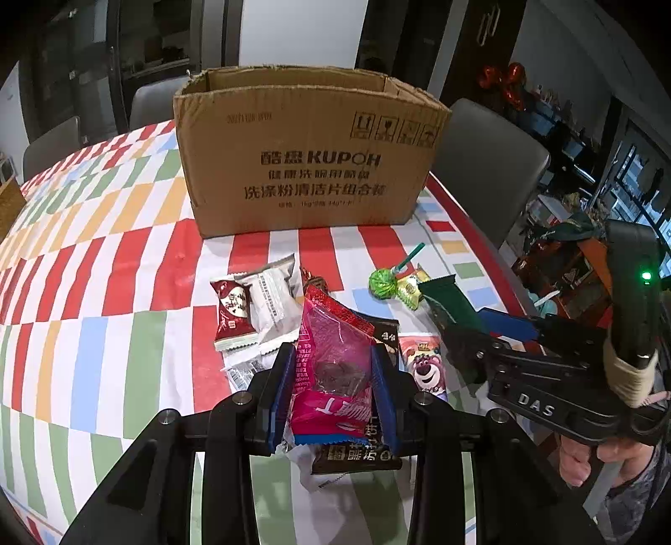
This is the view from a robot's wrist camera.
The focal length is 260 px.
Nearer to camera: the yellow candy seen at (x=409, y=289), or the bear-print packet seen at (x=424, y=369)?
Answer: the bear-print packet
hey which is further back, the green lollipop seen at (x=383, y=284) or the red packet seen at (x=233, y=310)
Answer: the green lollipop
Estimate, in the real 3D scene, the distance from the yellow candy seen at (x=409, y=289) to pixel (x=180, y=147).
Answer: 22.7 cm
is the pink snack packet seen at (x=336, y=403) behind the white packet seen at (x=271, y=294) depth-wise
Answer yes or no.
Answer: no
